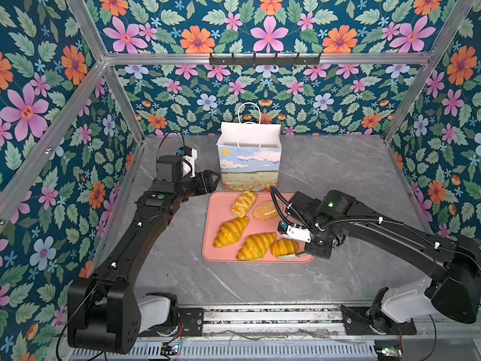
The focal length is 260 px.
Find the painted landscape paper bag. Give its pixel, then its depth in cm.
(250, 153), 85.5 cm
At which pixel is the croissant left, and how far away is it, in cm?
(230, 232), 88.5 cm
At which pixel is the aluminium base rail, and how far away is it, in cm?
(435, 340), 70.3 cm
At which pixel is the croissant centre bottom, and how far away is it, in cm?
(255, 246), 85.5 cm
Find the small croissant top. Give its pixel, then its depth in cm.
(246, 199), 97.2 cm
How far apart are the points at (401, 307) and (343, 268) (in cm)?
27.6
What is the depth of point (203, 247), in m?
0.892
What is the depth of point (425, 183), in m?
1.020
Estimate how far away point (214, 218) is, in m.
0.961
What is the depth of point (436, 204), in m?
0.961
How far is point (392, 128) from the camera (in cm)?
120.0
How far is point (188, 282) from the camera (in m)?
0.837
